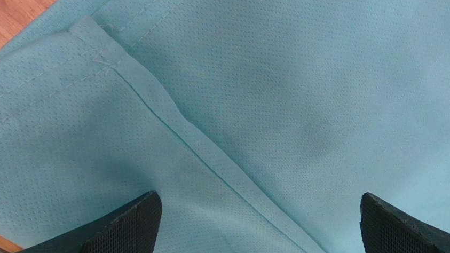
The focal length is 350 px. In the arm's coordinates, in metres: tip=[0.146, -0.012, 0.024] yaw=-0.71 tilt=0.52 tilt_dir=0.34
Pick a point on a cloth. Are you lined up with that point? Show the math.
Cloth: pixel (262, 88)
Going straight down, the gripper lands at: (248, 176)
Gap right in the image ≈ 0.007 m
Gap up in the image ≈ 0.043 m
Image right, in the arm's axes = (cos(yaw), sin(yaw)) = (cos(-0.71), sin(-0.71)) = (0.758, -0.652)
Image up, in the arm's axes = (-sin(yaw), cos(yaw)) = (0.652, 0.758)
Move = gap right · image right + gap up · image up = 0.007 · (0.758, -0.652) + 0.043 · (0.652, 0.758) = (0.033, 0.028) m
New position = tip + move = (0.146, -0.012) + (0.033, 0.028) = (0.179, 0.016) m
Distance to move = √(0.033² + 0.028²) = 0.043 m
Lined up (within 0.02 m)? 0.043 ≥ 0.02, so no
